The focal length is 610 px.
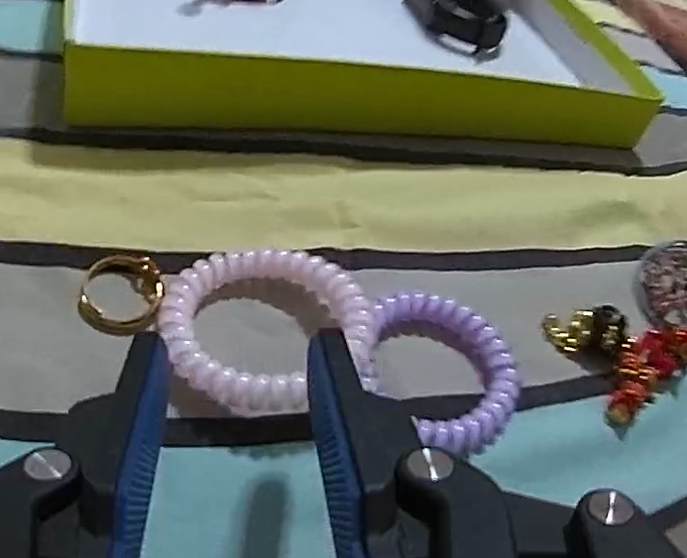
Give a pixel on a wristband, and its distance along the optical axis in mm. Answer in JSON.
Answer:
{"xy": [457, 14], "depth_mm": 288}

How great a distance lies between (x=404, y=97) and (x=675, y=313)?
0.14 m

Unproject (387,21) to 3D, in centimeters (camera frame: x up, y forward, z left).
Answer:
(13.1, 29.4, -2.6)

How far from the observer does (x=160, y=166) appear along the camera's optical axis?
18.8 cm

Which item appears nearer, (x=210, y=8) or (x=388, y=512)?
(x=388, y=512)

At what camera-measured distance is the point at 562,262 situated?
0.22 metres

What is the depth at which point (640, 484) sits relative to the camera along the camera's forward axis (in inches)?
6.49

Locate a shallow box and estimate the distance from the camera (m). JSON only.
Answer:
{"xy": [343, 96], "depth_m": 0.209}

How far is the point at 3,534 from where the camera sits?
0.203 ft

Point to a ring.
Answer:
(122, 294)

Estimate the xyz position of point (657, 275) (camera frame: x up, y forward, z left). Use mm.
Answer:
(-3, 226, -129)

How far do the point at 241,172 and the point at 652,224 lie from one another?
183 mm

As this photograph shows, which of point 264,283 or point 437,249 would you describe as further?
point 437,249

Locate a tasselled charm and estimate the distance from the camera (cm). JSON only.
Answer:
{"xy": [635, 364], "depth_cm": 18.8}

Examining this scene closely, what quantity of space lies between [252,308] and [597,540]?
0.12 meters

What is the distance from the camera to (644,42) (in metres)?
0.41

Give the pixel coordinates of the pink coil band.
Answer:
[266,334]

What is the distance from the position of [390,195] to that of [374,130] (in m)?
0.03

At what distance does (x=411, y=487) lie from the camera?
3.20 inches

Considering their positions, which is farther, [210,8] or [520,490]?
[210,8]

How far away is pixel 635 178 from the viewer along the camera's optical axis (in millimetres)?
269

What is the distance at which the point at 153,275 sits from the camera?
16.1 cm
